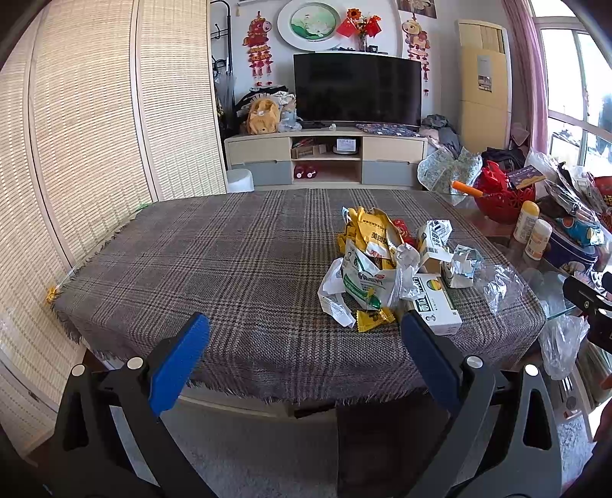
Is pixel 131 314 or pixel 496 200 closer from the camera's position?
pixel 131 314

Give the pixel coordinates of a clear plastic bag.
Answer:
[501, 287]

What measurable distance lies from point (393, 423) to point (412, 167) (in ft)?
5.382

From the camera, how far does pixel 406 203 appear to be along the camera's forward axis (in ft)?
1.893

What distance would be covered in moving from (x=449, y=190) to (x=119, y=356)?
5.927 feet

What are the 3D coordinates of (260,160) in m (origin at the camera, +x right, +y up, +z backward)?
(-0.331, 0.623, -1.599)

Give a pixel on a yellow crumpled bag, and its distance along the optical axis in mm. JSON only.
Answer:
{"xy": [367, 230], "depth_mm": 325}

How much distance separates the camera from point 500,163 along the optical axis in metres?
1.193

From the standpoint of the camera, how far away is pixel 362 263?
30.5 centimetres

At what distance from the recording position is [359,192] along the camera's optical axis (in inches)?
25.56

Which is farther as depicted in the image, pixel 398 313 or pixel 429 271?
pixel 429 271

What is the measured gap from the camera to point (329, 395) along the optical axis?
11.58 inches

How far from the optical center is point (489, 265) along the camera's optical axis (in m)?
0.344

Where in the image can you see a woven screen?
[96, 134]

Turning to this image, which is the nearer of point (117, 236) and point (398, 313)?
point (398, 313)

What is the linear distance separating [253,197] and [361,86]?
5.215 feet

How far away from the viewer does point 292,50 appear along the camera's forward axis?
1.520 meters

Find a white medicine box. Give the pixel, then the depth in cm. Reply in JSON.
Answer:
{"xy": [436, 307], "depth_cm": 25.4}

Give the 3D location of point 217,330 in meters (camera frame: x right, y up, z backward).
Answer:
(-0.114, -0.106, -0.273)

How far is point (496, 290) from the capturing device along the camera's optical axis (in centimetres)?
27.2

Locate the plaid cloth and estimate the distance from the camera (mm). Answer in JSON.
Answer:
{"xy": [214, 268], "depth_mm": 383}

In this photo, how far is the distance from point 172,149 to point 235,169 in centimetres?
71.7
